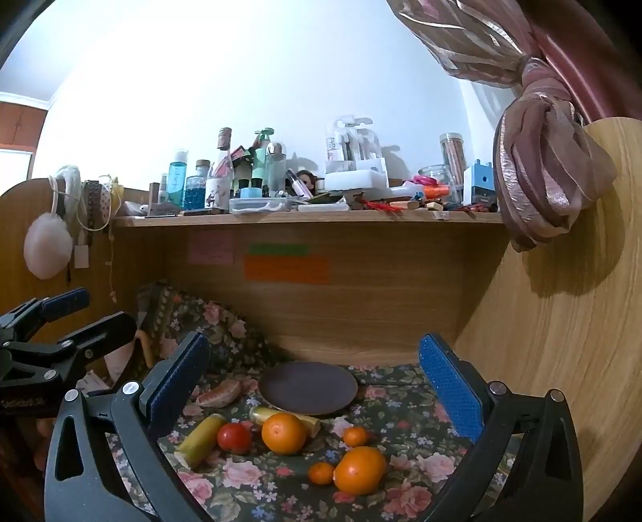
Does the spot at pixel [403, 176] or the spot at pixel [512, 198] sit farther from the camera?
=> The spot at pixel [403, 176].
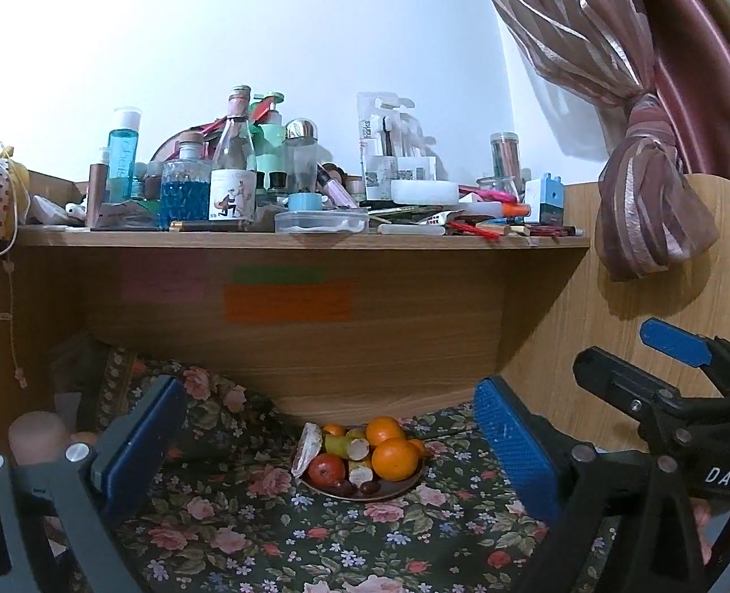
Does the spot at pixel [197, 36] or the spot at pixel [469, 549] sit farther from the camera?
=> The spot at pixel [197, 36].
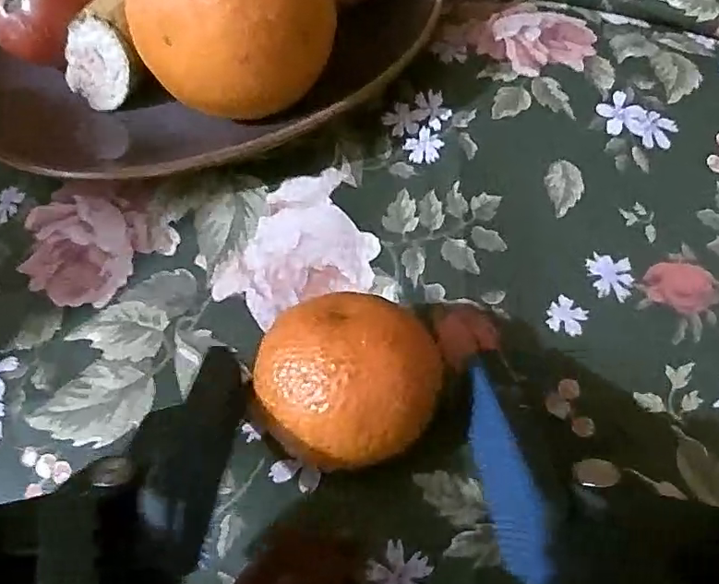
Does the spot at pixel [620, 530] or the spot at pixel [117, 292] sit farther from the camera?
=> The spot at pixel [117, 292].
